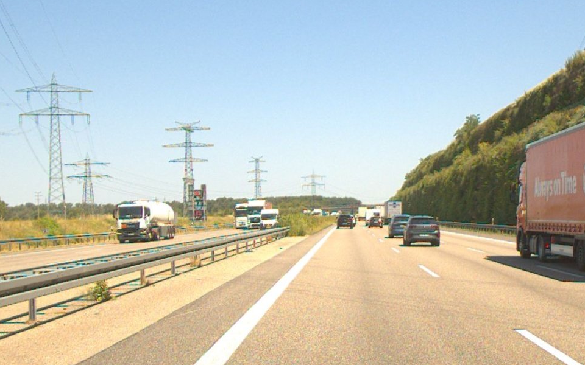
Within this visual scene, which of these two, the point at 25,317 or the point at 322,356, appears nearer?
the point at 322,356

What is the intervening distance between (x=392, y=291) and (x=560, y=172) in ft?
40.6

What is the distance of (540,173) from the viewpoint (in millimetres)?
33161

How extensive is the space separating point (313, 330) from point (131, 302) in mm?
5611

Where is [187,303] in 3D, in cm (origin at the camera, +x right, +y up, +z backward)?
(-178, -199, -1701)

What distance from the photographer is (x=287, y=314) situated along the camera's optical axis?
598 inches

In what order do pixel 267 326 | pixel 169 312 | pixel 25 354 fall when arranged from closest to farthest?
1. pixel 25 354
2. pixel 267 326
3. pixel 169 312

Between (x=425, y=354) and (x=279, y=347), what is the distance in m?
1.77

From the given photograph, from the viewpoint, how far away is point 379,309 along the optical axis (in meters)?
15.9

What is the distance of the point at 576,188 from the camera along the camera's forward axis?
28045 mm

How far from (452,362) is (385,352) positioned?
103 cm

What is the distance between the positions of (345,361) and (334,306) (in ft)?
20.0

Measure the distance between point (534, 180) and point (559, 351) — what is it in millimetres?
23781

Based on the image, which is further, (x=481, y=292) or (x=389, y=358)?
(x=481, y=292)

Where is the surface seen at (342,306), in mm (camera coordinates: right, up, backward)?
(839, -2013, -16597)

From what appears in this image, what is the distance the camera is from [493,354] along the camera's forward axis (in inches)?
425

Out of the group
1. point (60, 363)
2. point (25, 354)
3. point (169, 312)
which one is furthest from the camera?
point (169, 312)

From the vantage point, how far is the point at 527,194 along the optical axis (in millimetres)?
36046

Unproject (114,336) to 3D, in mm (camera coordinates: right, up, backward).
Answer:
(-2239, -1855, -12570)

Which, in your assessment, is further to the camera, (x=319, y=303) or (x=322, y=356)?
(x=319, y=303)

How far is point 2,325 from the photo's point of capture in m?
14.6

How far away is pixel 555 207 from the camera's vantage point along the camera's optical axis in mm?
30891

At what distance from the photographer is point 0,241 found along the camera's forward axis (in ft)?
214
